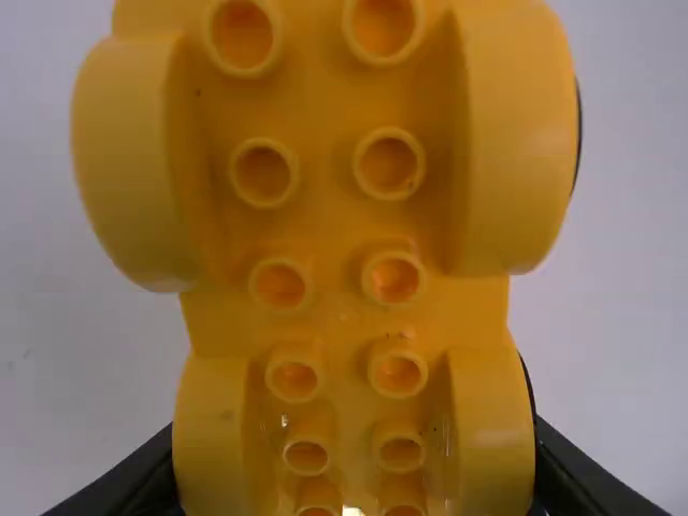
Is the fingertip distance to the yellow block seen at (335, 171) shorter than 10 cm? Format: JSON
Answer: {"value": true}
